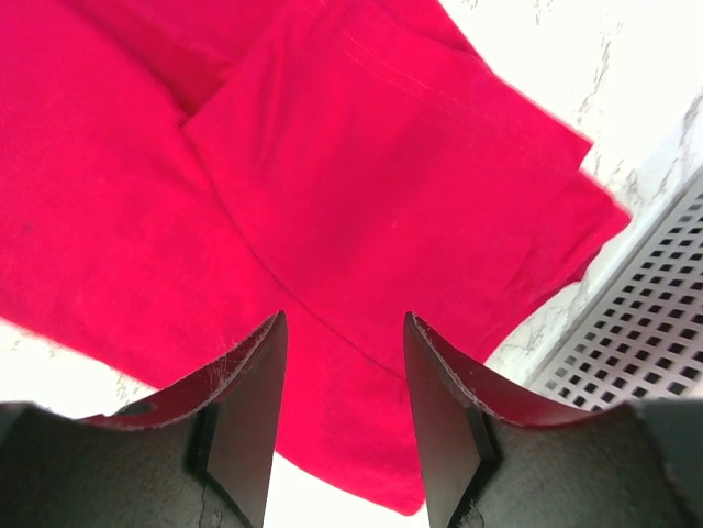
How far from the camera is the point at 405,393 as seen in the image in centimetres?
26.7

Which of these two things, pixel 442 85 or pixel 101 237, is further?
pixel 442 85

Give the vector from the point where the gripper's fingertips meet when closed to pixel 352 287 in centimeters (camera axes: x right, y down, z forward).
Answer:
(0.3, -0.8, 8.5)

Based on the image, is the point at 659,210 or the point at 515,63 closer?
the point at 515,63

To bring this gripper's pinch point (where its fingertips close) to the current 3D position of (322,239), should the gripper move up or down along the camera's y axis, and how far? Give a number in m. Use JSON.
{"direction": "up", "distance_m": 0.034}

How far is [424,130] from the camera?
22.5 cm

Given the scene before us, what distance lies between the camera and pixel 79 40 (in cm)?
16.0

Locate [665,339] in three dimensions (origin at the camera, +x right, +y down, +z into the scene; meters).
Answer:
(0.178, 0.042, 0.239)

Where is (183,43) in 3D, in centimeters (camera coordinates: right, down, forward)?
(-6.7, -8.9, 17.2)

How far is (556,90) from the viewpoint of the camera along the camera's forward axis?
0.252 m

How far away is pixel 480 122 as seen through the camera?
0.766 ft

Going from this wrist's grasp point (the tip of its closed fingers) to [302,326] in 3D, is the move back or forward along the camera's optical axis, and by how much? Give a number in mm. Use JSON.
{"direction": "forward", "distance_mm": 80}

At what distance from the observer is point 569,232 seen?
268mm

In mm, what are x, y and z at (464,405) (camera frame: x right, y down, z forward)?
(20, 24, 74)

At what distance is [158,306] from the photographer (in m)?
0.199

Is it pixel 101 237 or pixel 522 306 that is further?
pixel 522 306

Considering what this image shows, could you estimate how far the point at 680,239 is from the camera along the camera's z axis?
11.08 inches

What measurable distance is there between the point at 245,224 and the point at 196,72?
68 millimetres

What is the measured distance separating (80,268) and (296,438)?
14.5 cm

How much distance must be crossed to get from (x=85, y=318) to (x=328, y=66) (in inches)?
6.24

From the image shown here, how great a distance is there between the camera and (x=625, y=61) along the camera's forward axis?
0.870 ft

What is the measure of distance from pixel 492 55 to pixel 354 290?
148 mm

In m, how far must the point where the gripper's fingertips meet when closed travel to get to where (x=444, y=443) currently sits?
0.067

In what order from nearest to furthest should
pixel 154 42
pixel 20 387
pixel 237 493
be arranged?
pixel 237 493 < pixel 154 42 < pixel 20 387

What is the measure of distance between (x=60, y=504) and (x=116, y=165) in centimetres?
16.6

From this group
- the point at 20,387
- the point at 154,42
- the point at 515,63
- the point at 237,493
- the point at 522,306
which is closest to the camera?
the point at 237,493

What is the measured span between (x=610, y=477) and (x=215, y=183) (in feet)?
0.600
